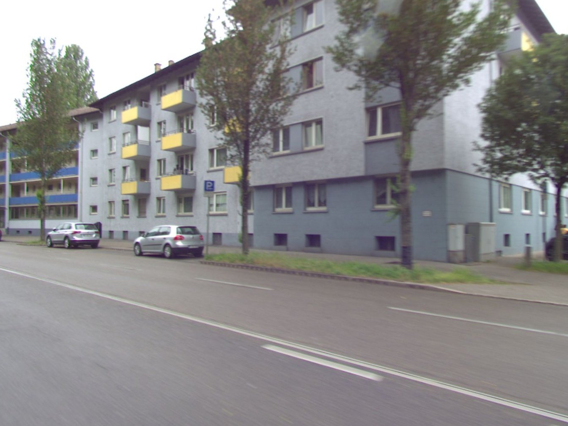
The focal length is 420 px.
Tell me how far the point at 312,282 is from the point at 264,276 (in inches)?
84.3

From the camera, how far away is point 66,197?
4609cm

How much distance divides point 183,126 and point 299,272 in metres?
19.0

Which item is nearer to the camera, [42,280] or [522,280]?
[522,280]

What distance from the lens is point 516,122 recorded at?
1241 cm

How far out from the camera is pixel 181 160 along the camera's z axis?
29.6m

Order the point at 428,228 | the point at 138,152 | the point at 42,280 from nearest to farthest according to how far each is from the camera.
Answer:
the point at 42,280
the point at 428,228
the point at 138,152

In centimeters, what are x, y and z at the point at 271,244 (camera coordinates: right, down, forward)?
(-60, 156, 2111)

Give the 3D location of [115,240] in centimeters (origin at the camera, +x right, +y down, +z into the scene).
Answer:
(-1413, 226, 3599)

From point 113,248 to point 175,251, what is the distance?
46.5 feet

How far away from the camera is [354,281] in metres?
11.4

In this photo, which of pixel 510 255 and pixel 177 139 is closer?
pixel 510 255

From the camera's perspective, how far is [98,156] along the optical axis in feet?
135

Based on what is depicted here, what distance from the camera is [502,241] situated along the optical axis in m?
18.8

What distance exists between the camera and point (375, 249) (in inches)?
664

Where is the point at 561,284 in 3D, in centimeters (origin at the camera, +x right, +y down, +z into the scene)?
(705, 177, 1032)

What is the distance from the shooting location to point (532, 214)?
2268cm

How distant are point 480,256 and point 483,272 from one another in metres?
2.86

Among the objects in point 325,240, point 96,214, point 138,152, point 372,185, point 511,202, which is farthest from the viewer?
point 96,214

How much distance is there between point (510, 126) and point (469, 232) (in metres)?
4.35

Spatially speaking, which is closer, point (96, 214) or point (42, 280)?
point (42, 280)

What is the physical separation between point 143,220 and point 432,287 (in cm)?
2685

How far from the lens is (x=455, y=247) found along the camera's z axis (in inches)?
569
